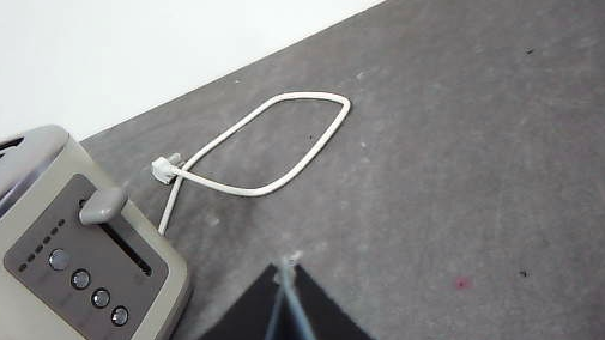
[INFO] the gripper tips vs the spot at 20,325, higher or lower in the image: higher
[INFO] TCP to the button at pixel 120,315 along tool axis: 20.3 cm
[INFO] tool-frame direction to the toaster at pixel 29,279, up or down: down
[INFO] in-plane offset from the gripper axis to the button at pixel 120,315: 12.1 cm left / 16.1 cm down
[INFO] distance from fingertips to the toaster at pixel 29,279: 26.0 cm
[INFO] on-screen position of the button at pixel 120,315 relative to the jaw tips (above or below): below
